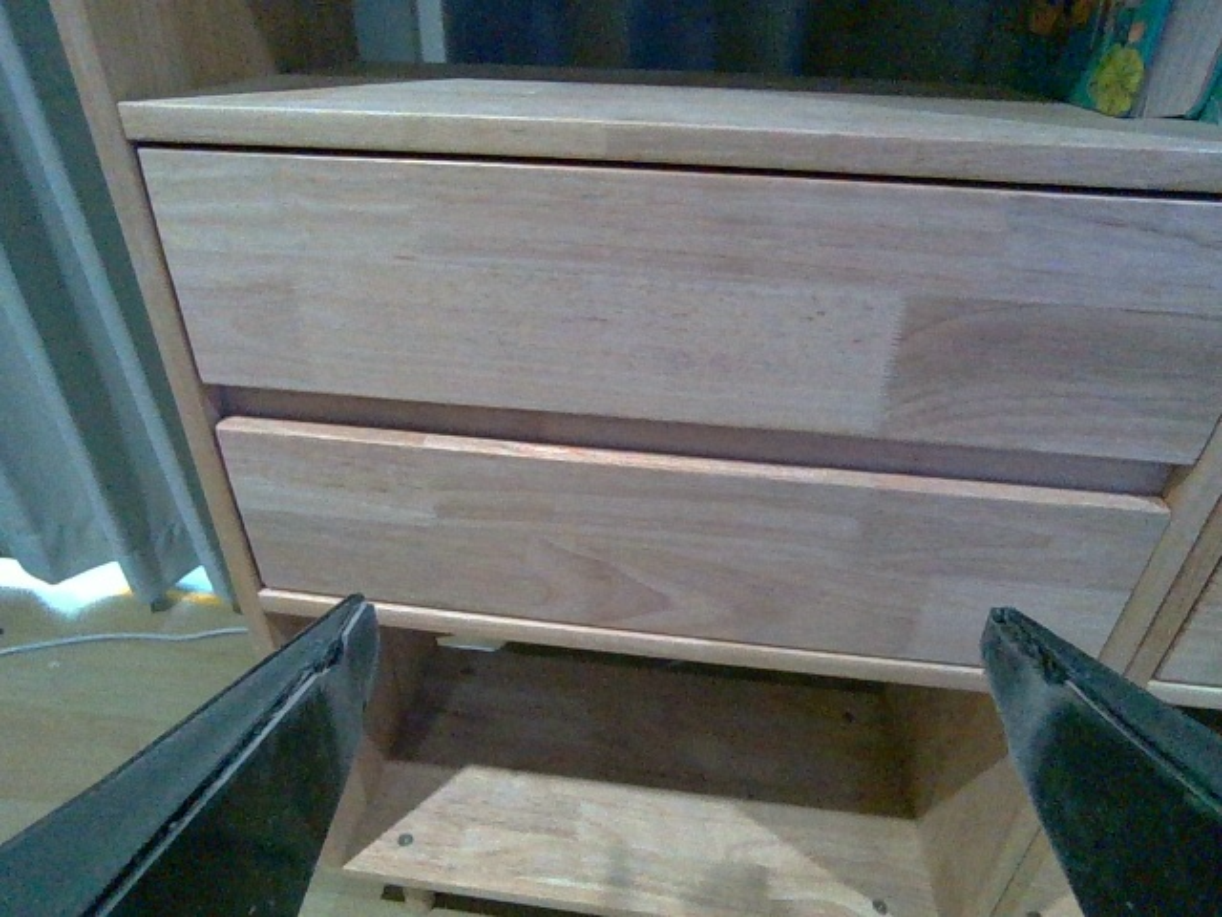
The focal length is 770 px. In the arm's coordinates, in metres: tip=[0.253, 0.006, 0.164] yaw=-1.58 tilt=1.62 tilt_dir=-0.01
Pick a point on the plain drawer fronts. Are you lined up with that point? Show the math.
Plain drawer fronts: at (669, 304)
Spot straight below the gripper: below the image
Gap right in the image ≈ 0.021 m
Gap up in the image ≈ 0.285 m
Image right, in the arm's axes = (cos(yaw), sin(yaw)) = (cos(-1.58), sin(-1.58)) = (-0.009, -1.000)
Image up, in the arm's axes = (-sin(yaw), cos(yaw)) = (1.000, -0.009)
Move = gap right · image right + gap up · image up = 0.021 · (-0.009, -1.000) + 0.285 · (1.000, -0.009) = (0.285, -0.024) m
Target = tip + move = (0.253, 0.006) + (0.285, -0.024) = (0.538, -0.018) m
Length of the move = √(0.285² + (-0.024)²) = 0.286 m
Lined up (within 0.02 m)? 0.286 ≥ 0.02, so no
